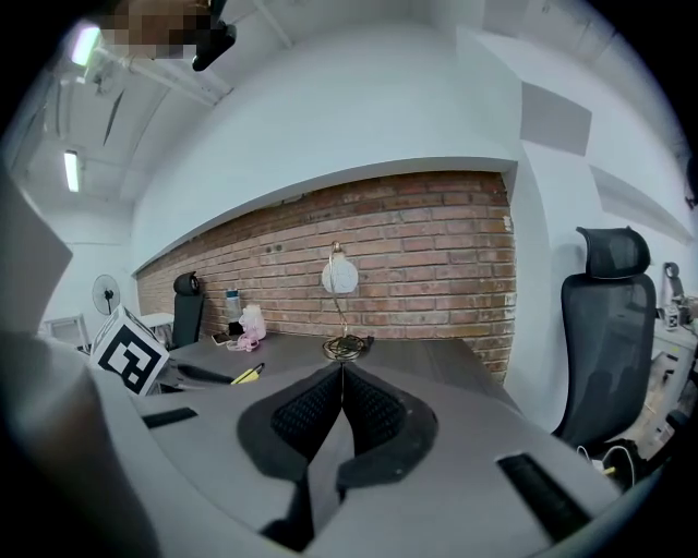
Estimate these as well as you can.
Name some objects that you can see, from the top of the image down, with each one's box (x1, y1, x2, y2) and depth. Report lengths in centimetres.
white desk lamp: [322, 242, 365, 361]; 54.5 cm
clear water bottle: [226, 290, 242, 323]; 81.6 cm
yellow black marker: [231, 363, 265, 385]; 22.7 cm

